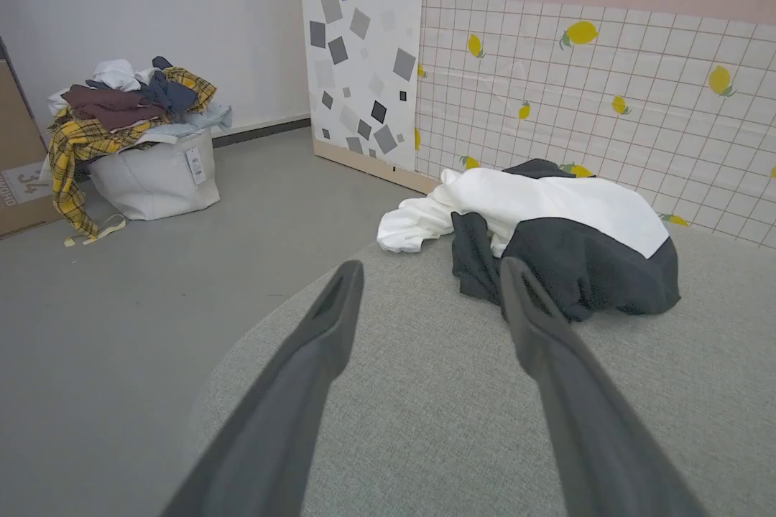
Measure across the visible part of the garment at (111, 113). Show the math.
Actual size ≈ 10.9 cm
Endpoints: (109, 131), (114, 90)
Size in the image = sqrt((114 - 109)^2 + (131 - 90)^2) = 41 px
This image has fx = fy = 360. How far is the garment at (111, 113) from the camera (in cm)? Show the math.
Depth = focal length * actual size / size in the image = 360 * 10.9 / 41 = 95.7 cm
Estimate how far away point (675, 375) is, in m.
0.244
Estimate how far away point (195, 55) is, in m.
1.445
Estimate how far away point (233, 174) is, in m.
1.481
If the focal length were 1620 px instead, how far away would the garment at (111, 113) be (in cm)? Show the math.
Depth = focal length * actual size / size in the image = 1620 * 10.9 / 41 = 430.7 cm
